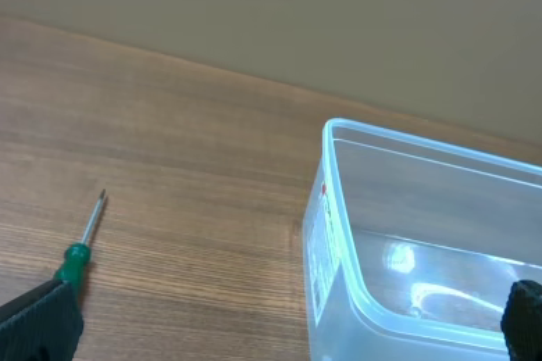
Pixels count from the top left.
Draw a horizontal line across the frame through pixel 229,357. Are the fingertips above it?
yes
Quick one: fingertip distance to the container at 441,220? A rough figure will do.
32 cm
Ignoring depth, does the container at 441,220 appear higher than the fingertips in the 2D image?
yes
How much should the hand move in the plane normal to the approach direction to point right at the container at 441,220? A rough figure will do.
right by 12 cm; down by 16 cm
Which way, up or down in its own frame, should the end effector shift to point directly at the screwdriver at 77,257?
down
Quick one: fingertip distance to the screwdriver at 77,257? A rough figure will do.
23 cm
